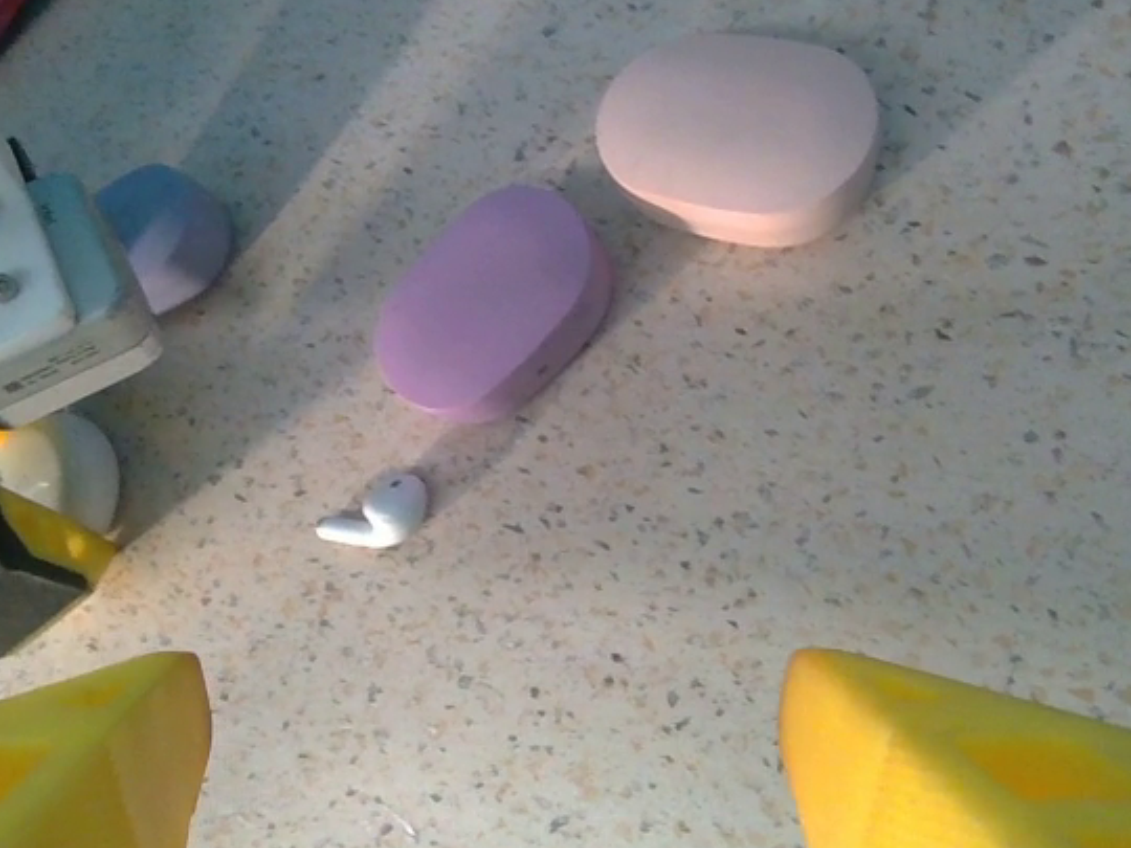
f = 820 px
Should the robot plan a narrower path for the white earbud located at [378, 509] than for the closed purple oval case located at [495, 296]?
yes
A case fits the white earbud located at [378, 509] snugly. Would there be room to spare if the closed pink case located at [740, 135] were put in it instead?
no
